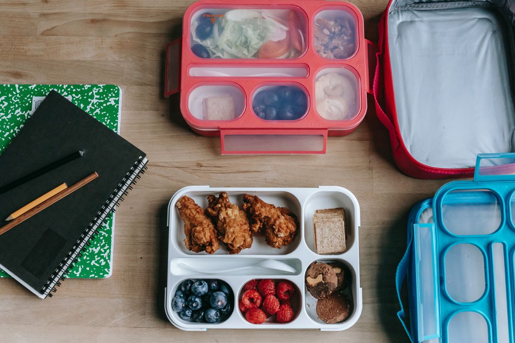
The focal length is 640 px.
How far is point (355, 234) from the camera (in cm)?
79.3
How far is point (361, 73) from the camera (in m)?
0.814
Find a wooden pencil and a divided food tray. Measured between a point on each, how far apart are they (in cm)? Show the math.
Wooden pencil: at (37, 201), depth ~ 78.9 cm
Divided food tray: at (265, 252), depth ~ 80.7 cm
Offset across the image ~ 29.0 cm
Depth offset = 80.7 - 78.9 = 1.8 cm
Distance = sqrt(offset across the image**2 + depth offset**2) = sqrt(29.0**2 + 1.8**2) = 29.1 cm
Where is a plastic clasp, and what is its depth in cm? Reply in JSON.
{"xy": [272, 141], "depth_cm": 81.8}
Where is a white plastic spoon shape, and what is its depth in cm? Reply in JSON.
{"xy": [259, 265], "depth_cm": 79.0}
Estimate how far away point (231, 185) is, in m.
0.825
